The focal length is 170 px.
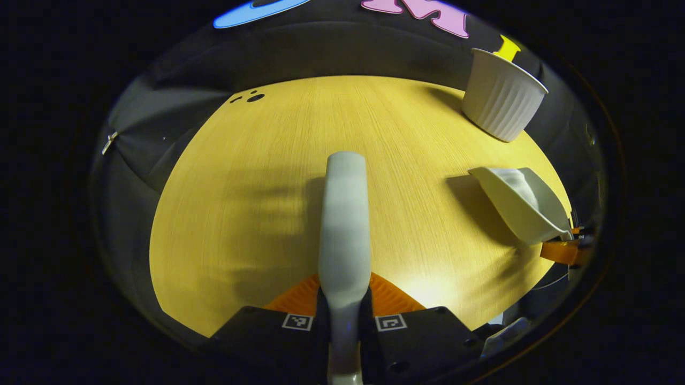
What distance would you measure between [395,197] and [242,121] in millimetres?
377

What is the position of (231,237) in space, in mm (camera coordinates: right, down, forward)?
(-136, 58, 173)

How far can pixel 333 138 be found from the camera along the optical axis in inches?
10.21

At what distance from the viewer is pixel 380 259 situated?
16.0cm

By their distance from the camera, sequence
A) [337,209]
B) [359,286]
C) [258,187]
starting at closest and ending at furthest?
[359,286]
[337,209]
[258,187]

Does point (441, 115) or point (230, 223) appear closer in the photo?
point (230, 223)

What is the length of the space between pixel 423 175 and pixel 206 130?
0.517m

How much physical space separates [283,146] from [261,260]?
19.5cm

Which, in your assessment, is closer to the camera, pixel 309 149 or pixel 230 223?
pixel 230 223

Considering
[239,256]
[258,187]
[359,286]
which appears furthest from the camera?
[258,187]

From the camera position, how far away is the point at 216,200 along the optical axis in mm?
202

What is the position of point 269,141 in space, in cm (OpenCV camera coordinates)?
(-12.6, -10.7, 26.4)

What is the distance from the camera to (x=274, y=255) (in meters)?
0.164

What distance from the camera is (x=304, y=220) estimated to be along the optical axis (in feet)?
0.612

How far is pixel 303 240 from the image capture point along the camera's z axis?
174 millimetres

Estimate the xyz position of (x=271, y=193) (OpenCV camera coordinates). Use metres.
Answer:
(-0.091, -0.003, 0.206)

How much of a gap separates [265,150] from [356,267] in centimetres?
24.3

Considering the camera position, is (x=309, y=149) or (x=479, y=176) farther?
(x=309, y=149)

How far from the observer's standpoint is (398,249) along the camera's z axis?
16.4 centimetres

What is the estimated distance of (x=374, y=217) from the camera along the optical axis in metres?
0.185

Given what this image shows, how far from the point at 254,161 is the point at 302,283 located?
0.707 ft

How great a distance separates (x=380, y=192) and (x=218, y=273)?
233 mm

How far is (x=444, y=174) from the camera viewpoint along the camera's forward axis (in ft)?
0.709
